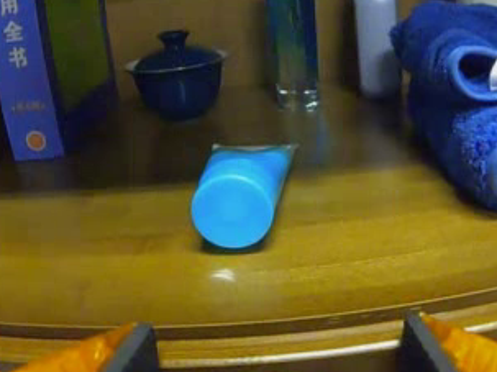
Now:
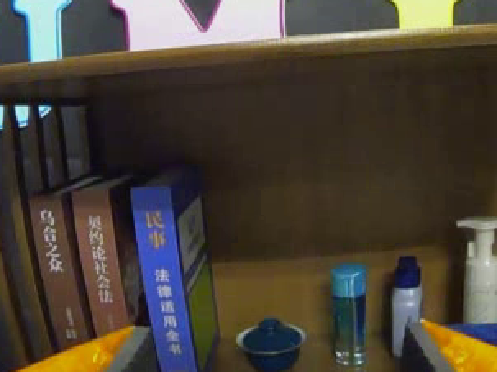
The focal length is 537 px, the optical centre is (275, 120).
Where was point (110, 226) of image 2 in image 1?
out of view
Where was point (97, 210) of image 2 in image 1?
out of view
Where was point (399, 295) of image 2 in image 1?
out of view
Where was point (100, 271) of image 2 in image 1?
out of view
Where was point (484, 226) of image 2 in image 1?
out of view
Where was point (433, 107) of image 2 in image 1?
out of view
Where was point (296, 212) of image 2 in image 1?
out of view
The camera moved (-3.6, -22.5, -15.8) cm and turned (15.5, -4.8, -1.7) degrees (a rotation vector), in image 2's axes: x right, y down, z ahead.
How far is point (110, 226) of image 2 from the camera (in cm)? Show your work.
In image 1: out of view, so can't triangulate
Depth ≈ 46.8 cm
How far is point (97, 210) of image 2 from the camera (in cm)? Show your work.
In image 1: out of view, so can't triangulate
Depth ≈ 46.6 cm
